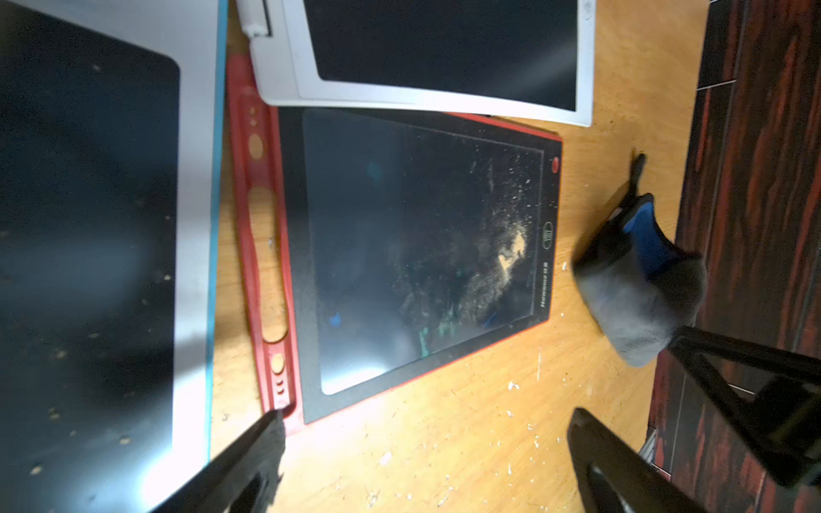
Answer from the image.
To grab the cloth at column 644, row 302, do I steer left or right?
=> Right
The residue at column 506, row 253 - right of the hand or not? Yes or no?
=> Yes
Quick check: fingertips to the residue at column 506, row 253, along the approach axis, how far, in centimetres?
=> 12.6 centimetres
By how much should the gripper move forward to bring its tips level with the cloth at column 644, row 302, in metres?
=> 0.158 metres
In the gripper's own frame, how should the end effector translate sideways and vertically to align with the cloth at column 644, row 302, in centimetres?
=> 20.9 centimetres right, 6.6 centimetres down
